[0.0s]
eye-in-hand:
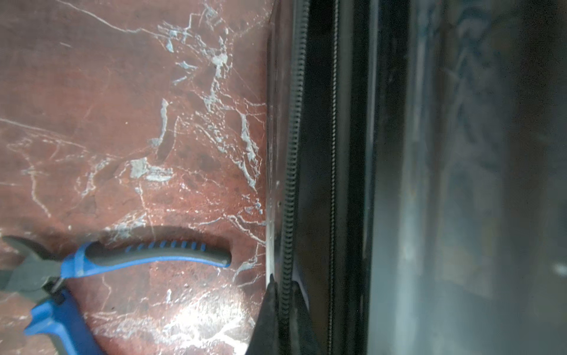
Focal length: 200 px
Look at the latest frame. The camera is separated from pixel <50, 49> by 14.3 cm.
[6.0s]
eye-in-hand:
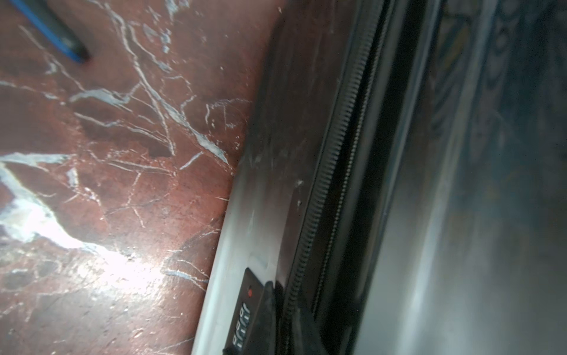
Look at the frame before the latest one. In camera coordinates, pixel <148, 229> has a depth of 16.4 cm.
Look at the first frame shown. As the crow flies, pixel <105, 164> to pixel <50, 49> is 8.3 cm.
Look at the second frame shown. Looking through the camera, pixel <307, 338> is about 6.2 cm away.
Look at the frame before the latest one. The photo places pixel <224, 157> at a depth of 18.1 cm.
